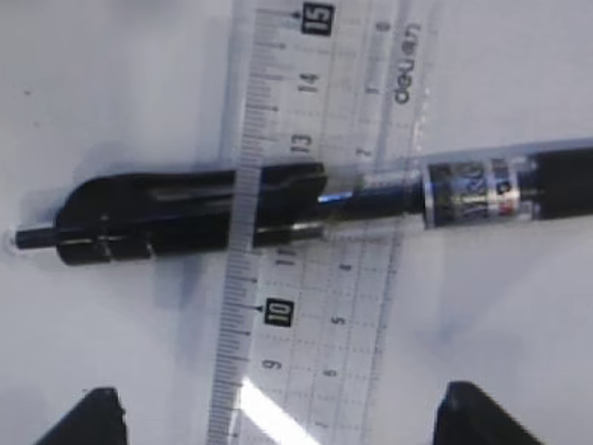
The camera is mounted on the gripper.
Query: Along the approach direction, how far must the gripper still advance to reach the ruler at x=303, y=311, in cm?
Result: About 1.5 cm, forward only.
